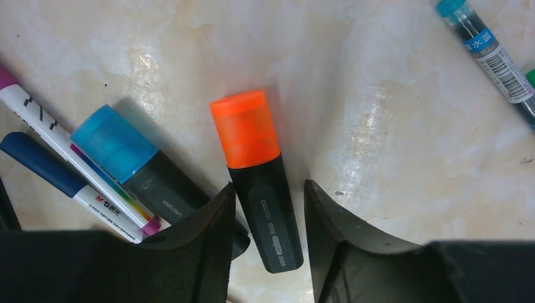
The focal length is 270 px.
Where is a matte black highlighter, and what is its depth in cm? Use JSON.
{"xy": [240, 112], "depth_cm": 12.1}
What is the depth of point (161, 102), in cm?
13.6
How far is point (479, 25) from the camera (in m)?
0.114
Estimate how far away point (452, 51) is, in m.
0.125
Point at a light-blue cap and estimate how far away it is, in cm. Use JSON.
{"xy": [105, 137], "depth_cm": 12.7}
